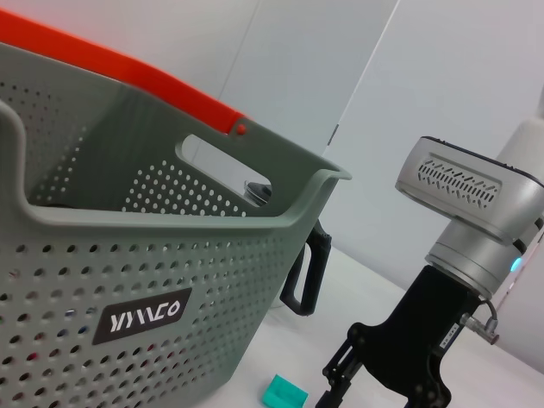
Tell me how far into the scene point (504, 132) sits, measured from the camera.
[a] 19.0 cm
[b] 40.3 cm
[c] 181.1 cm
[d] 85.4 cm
[d]
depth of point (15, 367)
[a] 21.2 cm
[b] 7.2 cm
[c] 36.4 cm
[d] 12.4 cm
[a]
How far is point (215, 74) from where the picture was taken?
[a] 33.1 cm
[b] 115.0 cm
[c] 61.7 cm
[c]
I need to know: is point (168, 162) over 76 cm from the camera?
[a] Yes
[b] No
[b]
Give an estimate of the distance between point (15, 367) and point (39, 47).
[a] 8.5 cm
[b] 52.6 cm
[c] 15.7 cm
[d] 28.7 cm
[d]
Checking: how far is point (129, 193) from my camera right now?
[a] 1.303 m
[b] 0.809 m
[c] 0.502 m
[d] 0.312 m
[c]
